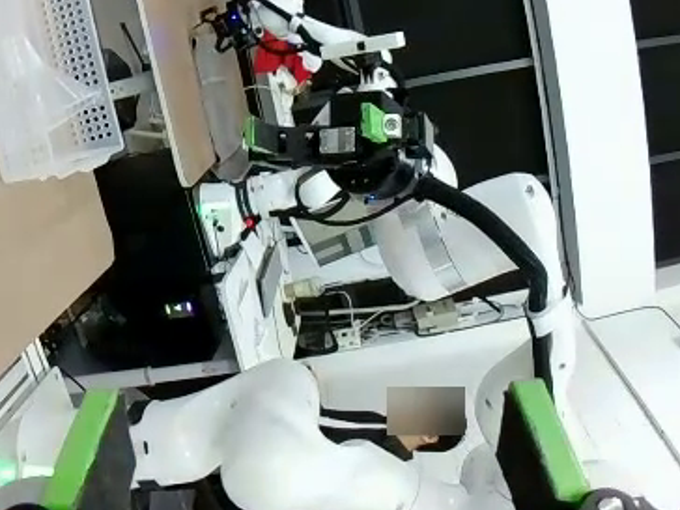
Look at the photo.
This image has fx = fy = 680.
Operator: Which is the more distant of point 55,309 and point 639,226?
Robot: Comparing point 639,226 and point 55,309, the more distant object is point 639,226.
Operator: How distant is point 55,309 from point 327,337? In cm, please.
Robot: distance from point 327,337 to point 55,309 is roughly 414 cm
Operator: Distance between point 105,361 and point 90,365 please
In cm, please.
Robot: As the crow flies, point 105,361 to point 90,365 is 6 cm.
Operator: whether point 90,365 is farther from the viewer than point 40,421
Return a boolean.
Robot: True
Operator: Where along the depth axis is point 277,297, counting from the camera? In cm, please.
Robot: From the lens, point 277,297 is about 253 cm away.
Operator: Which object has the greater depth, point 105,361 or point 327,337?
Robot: Comparing point 327,337 and point 105,361, the more distant object is point 327,337.
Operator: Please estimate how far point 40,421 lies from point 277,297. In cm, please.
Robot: The straight-line distance between point 40,421 and point 277,297 is 172 cm.
